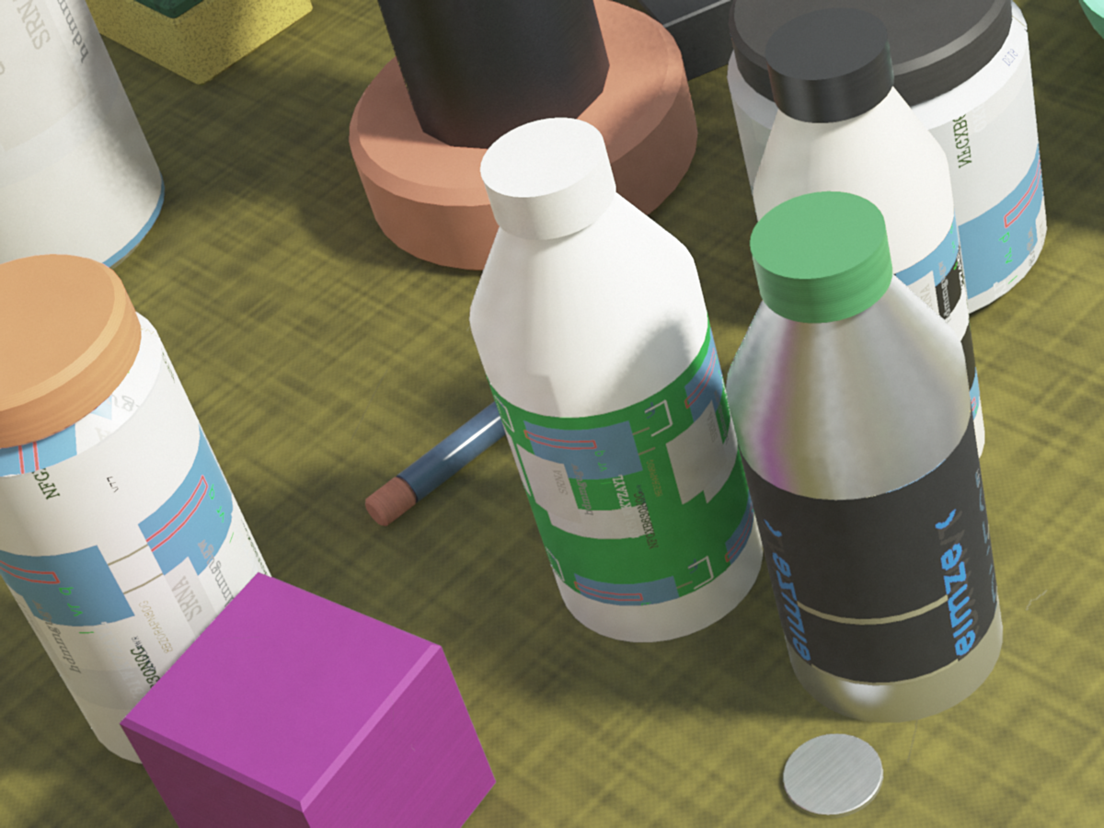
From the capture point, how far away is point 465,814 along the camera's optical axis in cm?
56.0

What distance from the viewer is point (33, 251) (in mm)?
751

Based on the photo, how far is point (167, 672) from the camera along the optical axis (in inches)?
21.43

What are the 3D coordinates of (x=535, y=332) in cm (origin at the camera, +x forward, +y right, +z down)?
(52.6, -0.4, -2.0)

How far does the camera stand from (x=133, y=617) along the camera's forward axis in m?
0.553

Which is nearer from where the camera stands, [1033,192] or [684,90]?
[1033,192]

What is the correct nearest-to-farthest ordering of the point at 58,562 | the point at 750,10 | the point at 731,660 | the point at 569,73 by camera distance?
the point at 58,562 < the point at 731,660 < the point at 750,10 < the point at 569,73

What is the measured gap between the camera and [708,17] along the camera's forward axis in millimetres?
765

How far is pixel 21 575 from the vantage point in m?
0.547

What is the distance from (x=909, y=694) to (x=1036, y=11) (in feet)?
1.019

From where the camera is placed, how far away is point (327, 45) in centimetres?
85.3

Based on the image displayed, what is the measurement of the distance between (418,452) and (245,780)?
0.175 m

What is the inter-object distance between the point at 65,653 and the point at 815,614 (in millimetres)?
193

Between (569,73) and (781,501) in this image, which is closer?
(781,501)

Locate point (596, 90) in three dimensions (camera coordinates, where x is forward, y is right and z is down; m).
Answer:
(0.721, 0.015, -0.106)

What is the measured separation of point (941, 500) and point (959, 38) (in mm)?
152

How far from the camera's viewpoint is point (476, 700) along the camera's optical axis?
592mm
